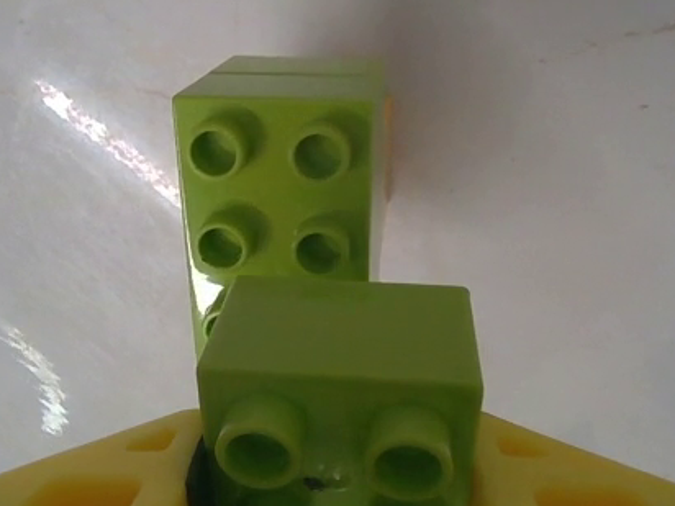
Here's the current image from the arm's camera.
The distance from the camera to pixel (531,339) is 19.8 cm.
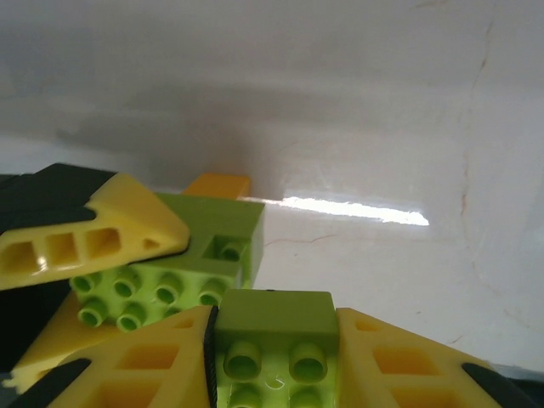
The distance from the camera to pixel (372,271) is 22.5 cm.
